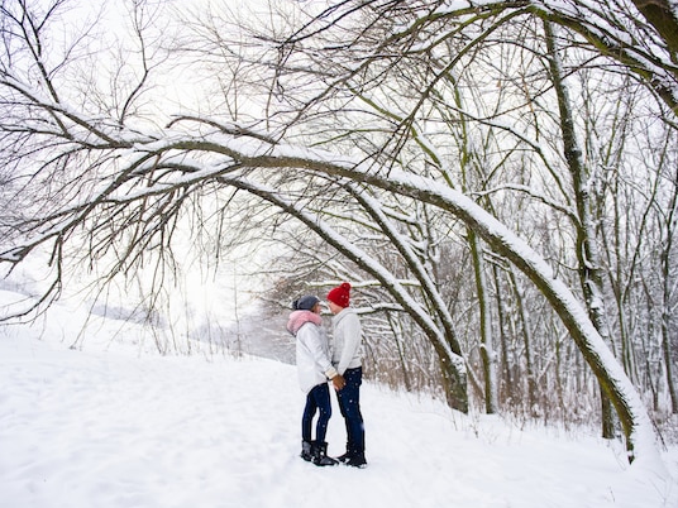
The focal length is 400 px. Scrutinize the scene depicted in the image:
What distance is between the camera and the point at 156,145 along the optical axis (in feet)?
12.7

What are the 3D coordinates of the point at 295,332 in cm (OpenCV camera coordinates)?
(-43, 79, 402)

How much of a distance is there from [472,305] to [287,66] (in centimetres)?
1459

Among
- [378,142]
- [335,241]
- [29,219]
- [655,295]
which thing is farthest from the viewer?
[655,295]

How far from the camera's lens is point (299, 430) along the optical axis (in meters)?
4.84

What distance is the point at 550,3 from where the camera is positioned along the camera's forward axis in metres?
2.58

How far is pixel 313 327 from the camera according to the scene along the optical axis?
390cm

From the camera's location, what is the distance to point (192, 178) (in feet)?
12.6

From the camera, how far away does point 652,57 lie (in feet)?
7.59

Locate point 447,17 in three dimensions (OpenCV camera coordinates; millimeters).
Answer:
(689, -1512, 2578)

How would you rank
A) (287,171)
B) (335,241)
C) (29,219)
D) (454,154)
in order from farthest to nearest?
1. (454,154)
2. (335,241)
3. (287,171)
4. (29,219)

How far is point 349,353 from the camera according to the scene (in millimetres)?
3817

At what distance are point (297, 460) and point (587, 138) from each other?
7834 millimetres

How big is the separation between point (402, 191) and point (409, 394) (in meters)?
6.75

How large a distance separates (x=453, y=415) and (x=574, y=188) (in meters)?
3.64

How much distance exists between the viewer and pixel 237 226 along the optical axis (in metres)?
5.92

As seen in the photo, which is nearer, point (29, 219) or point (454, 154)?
point (29, 219)

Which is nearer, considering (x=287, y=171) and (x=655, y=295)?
(x=287, y=171)

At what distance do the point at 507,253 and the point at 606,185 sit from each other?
5.40 metres

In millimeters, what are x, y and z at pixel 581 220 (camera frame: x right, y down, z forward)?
(3234, -448, 5447)

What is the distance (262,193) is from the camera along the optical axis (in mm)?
5355

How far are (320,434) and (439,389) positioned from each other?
964cm
